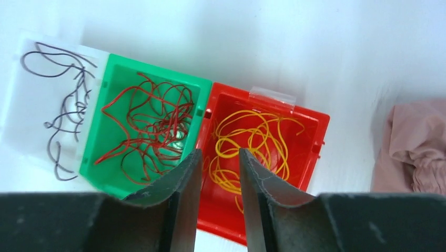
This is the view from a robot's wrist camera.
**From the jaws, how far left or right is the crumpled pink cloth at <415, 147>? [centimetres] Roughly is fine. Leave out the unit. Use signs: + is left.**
-20

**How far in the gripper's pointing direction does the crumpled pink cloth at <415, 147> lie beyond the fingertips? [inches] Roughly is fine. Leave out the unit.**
2

